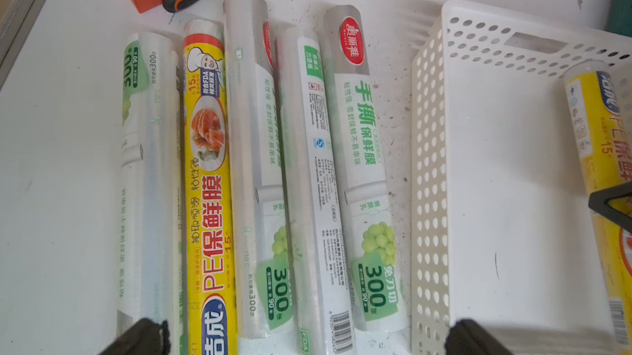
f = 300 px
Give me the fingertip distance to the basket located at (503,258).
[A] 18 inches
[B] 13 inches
[B] 13 inches

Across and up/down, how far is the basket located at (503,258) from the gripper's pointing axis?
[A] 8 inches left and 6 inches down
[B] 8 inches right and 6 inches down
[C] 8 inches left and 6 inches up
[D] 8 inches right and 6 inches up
[B] 8 inches right and 6 inches down

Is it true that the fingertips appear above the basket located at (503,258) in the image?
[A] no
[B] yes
[A] no

